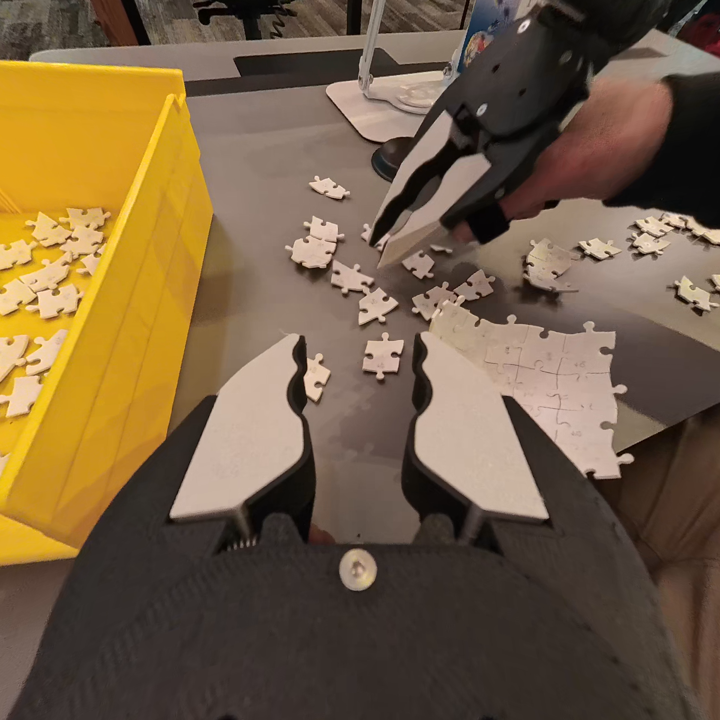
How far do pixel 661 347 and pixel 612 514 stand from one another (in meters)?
0.28

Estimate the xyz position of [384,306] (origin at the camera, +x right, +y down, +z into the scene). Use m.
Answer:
(0.021, -0.044, 0.250)

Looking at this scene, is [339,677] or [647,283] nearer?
[339,677]

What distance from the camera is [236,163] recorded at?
0.34 meters

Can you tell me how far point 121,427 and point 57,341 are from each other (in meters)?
0.13

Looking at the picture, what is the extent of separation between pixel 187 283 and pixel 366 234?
0.16m

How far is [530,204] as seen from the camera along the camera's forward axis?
0.20 m

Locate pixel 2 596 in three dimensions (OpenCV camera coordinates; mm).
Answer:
(-178, 117, 150)

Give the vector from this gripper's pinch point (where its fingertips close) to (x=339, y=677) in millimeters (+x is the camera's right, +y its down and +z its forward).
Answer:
(-3, 51, -104)

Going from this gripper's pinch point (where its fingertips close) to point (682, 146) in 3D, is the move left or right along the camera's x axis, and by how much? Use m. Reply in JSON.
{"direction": "right", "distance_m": 0.191}

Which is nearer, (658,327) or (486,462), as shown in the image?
(486,462)

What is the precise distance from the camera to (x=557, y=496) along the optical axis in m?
0.06

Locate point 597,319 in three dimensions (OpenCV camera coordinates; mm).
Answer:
(207, -35, 262)

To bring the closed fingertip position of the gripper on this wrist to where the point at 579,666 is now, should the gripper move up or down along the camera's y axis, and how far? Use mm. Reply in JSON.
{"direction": "down", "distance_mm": 50}

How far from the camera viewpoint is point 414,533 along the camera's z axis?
17.5 cm

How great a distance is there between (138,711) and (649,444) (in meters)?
0.39

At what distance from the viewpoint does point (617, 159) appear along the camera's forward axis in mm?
184

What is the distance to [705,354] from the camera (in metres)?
0.25

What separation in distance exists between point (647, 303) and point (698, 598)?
0.23m

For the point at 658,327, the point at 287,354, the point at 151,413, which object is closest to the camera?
the point at 287,354

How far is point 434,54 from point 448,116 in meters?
0.50

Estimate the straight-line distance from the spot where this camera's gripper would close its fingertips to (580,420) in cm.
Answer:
15.3

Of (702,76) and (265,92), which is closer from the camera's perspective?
(702,76)

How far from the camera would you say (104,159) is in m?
0.25

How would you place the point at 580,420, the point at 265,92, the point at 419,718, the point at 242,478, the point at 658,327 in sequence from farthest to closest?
the point at 265,92
the point at 658,327
the point at 580,420
the point at 242,478
the point at 419,718

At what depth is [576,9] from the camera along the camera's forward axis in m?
0.14

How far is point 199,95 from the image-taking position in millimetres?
406
